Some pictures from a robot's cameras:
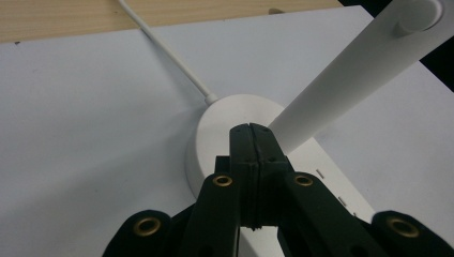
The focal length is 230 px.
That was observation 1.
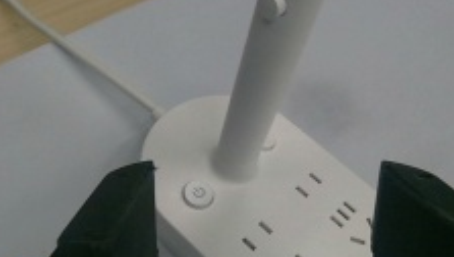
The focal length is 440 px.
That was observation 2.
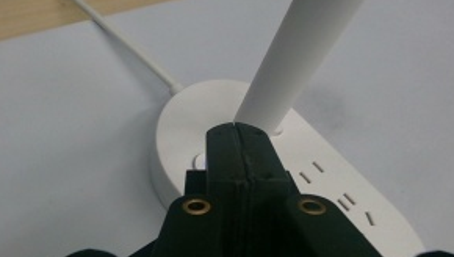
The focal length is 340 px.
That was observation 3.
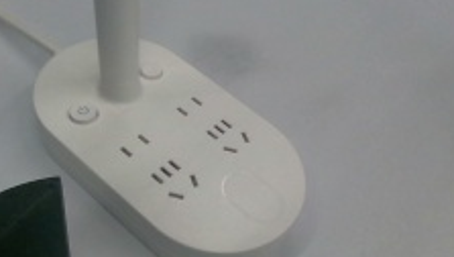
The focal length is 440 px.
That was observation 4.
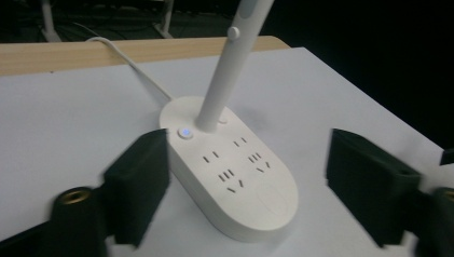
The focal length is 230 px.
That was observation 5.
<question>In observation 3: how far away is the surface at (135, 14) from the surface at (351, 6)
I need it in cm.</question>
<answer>20.9 cm</answer>
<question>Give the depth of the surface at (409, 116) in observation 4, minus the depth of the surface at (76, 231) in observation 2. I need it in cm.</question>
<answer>26.9 cm</answer>
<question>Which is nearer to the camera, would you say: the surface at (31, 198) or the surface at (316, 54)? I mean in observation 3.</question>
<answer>the surface at (316, 54)</answer>
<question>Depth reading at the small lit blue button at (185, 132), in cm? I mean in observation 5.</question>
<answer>23.8 cm</answer>
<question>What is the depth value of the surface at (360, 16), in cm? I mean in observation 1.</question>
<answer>46.1 cm</answer>
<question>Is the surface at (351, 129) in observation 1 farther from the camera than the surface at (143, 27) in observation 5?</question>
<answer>no</answer>
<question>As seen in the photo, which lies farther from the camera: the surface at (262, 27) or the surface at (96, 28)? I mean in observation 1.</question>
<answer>the surface at (262, 27)</answer>
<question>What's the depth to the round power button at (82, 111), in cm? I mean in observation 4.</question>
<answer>24.9 cm</answer>
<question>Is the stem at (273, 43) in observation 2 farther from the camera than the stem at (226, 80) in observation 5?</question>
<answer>no</answer>
